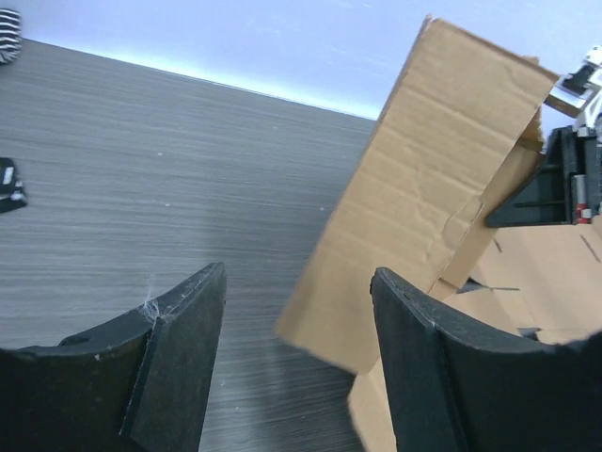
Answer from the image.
- Is the cardboard seen at [465, 98] on the left or right of the gripper as seen in the photo?
- Right.
